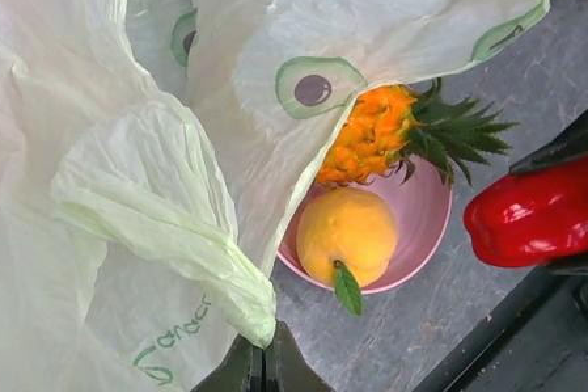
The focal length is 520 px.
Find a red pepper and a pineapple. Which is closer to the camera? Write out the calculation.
Red pepper: at (546, 214), depth ≈ 31.4 cm
Pineapple: at (396, 122), depth ≈ 35.7 cm
Comparison: 31.4 < 35.7
Answer: red pepper
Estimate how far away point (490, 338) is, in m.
0.513
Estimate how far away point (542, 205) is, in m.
0.314
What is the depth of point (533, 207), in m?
0.316
